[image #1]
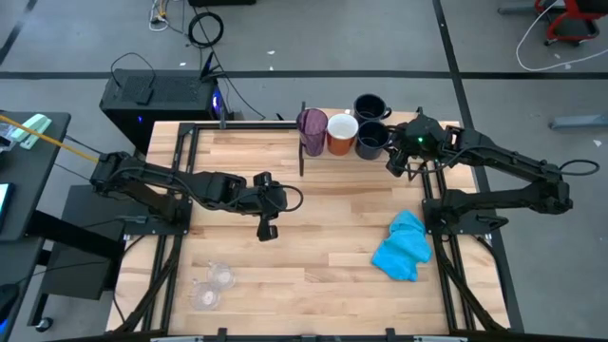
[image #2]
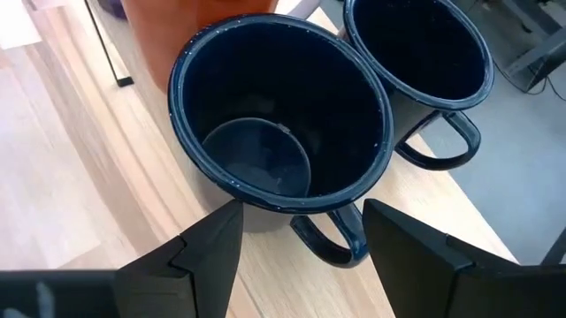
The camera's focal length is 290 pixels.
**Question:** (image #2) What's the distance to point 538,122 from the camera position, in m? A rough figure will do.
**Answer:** 1.98 meters

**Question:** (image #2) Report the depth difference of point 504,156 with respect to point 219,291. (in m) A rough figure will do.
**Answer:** 1.68 meters

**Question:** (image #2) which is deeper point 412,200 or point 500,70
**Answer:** Point 500,70

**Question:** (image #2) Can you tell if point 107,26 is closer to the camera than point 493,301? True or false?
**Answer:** False

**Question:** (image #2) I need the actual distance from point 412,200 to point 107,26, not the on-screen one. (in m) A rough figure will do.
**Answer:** 0.28 meters

